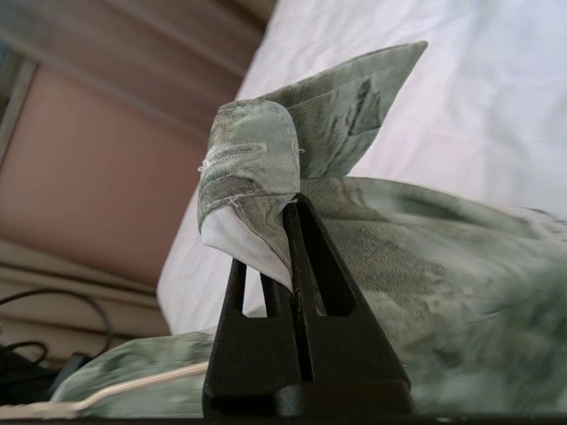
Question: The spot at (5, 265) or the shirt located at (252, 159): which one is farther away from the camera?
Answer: The spot at (5, 265)

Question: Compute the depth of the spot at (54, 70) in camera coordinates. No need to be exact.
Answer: Approx. 130 centimeters

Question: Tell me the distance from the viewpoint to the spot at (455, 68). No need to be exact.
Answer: Approx. 46 centimeters

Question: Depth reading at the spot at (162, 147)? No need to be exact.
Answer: Approx. 154 centimeters

